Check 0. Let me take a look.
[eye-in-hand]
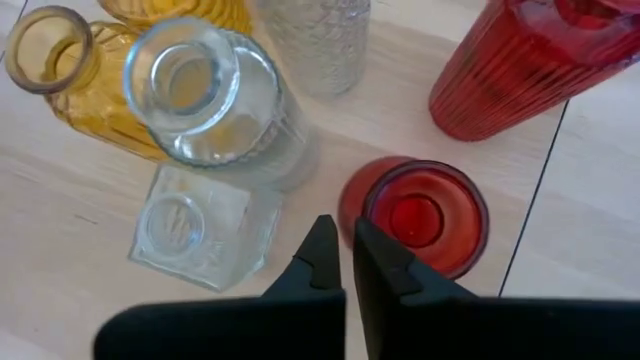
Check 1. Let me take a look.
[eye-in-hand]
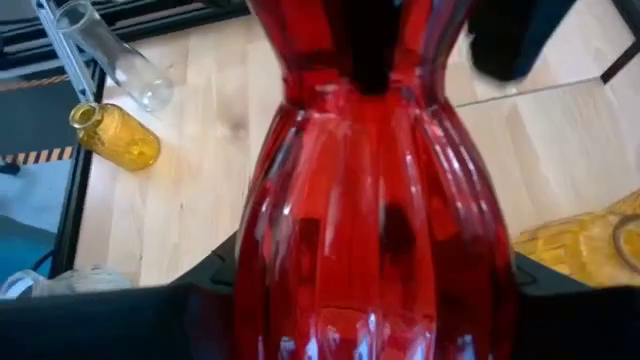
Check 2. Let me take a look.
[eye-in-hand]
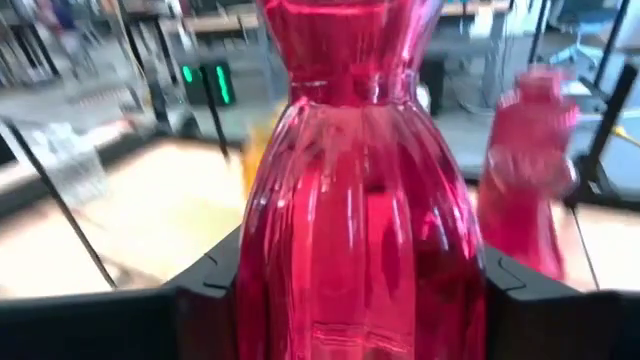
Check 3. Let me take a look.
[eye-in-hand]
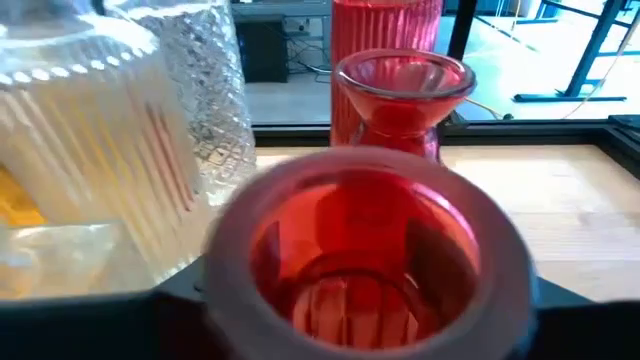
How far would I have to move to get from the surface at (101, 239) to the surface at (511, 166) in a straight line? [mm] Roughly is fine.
330 millimetres
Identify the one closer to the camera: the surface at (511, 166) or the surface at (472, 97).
the surface at (511, 166)
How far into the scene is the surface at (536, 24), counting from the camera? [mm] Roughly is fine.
3996 millimetres
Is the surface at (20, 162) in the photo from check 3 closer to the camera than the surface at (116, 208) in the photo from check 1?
yep
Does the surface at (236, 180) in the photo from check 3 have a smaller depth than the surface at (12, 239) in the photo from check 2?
yep
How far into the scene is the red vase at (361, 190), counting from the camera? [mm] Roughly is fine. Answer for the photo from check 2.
66 millimetres
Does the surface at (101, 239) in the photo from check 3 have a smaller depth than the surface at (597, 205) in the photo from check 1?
yep
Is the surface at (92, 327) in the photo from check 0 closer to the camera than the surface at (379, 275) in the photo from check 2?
nope
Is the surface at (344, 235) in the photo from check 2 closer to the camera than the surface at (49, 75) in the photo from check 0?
yep
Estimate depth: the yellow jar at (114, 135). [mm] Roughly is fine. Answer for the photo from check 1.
383 millimetres
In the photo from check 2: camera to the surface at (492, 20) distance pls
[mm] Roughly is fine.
2560 millimetres
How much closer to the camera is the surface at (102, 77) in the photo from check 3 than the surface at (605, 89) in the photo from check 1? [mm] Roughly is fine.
281 millimetres
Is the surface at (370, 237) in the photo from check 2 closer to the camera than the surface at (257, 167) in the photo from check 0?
yep
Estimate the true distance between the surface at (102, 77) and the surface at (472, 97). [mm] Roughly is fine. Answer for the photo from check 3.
2742 millimetres
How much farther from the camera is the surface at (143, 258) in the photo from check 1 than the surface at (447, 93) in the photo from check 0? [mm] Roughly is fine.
216 millimetres
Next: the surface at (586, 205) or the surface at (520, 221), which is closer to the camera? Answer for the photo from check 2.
the surface at (520, 221)
